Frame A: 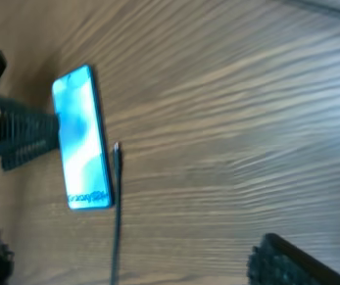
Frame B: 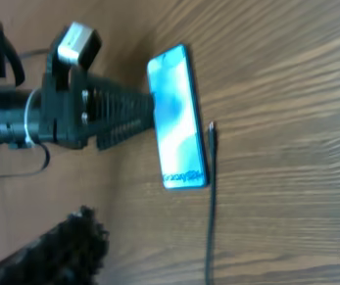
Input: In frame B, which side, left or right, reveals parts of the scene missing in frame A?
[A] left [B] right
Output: [A] left
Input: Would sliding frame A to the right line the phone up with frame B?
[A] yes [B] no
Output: [A] yes
